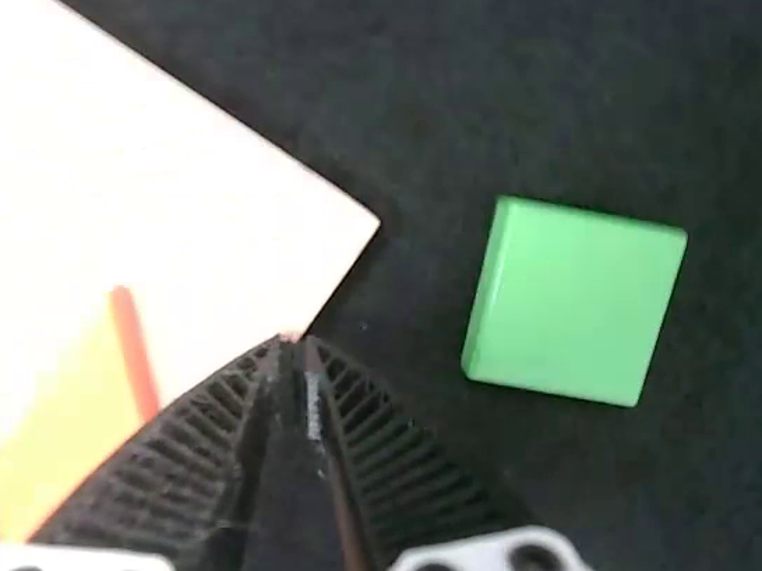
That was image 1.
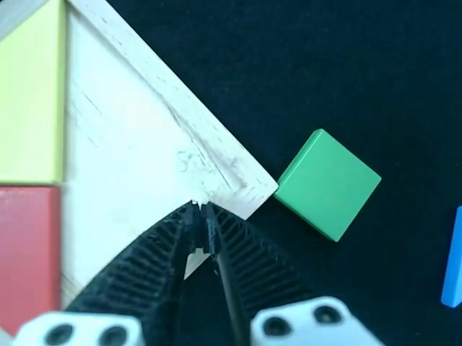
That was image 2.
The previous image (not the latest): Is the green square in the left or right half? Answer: right
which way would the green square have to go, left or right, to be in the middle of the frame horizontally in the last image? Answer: left
